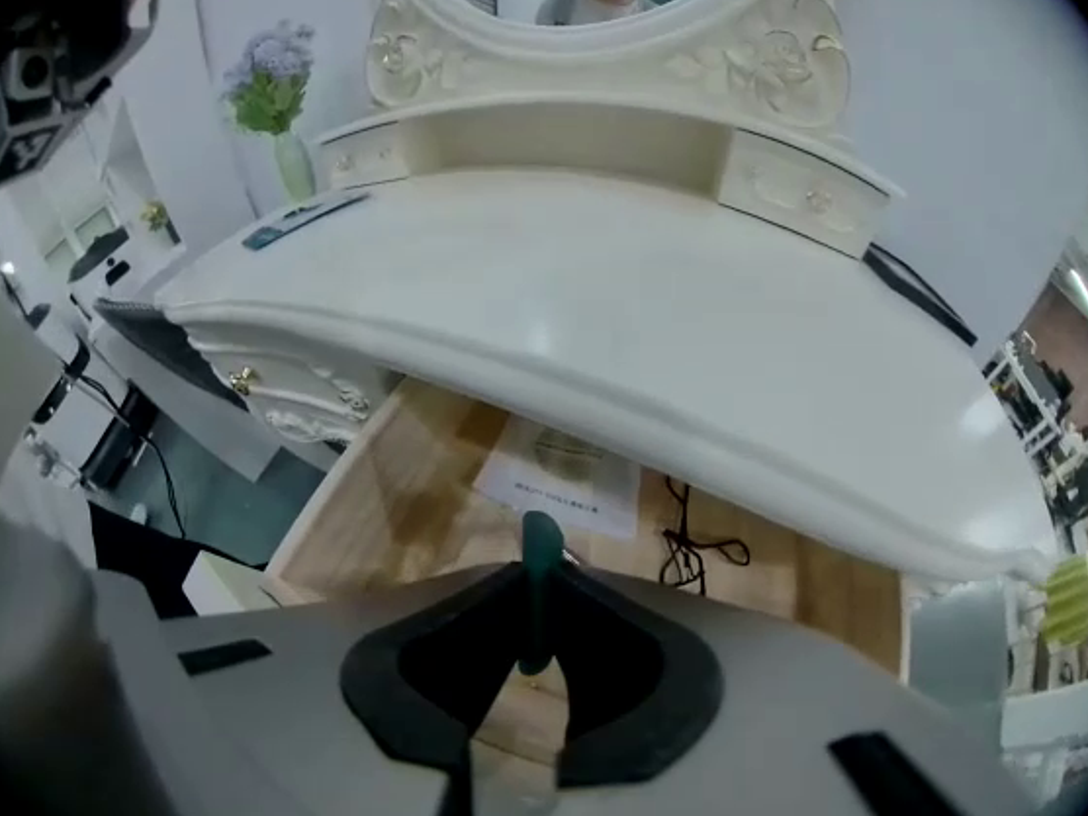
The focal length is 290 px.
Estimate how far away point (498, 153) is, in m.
0.332
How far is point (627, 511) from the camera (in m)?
0.188
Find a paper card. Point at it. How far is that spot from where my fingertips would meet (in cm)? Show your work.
Where the fingertips would meet: at (533, 558), depth ≈ 10.7 cm
Paper card: at (566, 478), depth ≈ 20.1 cm
Forward = object depth - fingertip depth = 20.1 - 10.7 = 9.4 cm
Right of the fingertips ≈ 1.7 cm
Down from the fingertips ≈ -1.2 cm
Total distance = √(forward² + right² + down²) = √(9.4² + 1.7² + (-1.2)²) = 9.6 cm
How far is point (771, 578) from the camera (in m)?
0.161
